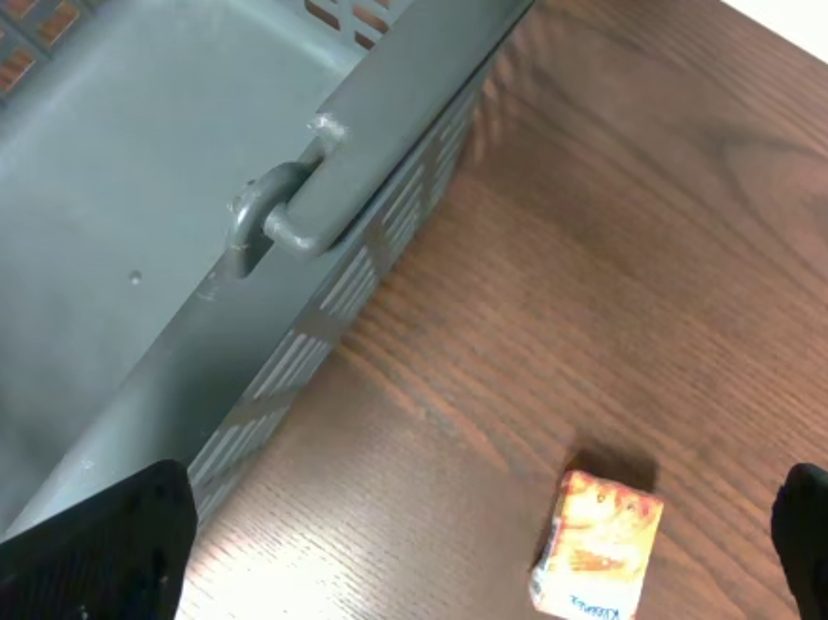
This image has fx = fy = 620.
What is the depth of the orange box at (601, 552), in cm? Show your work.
Real size ≈ 5.2 cm
Edges: (550, 538), (645, 565)
Size in the image = √((645 - 550)² + (565 - 538)²) = 99 px
Depth = focal length · real size / size in the image = 620 · 5.2 / 99 = 32.6 cm
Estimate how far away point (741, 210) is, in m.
0.40
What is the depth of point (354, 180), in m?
0.16
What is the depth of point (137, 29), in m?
0.39
